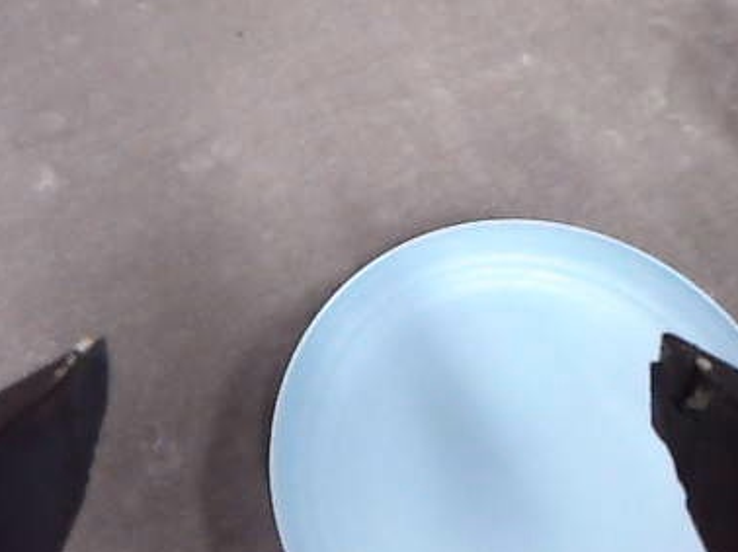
hand lateral shift for the plate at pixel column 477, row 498: 4cm to the right.
Vertical direction from the gripper's centerline to the plate in wrist view: Down.
the plate approach depth from the gripper tips: 17cm.
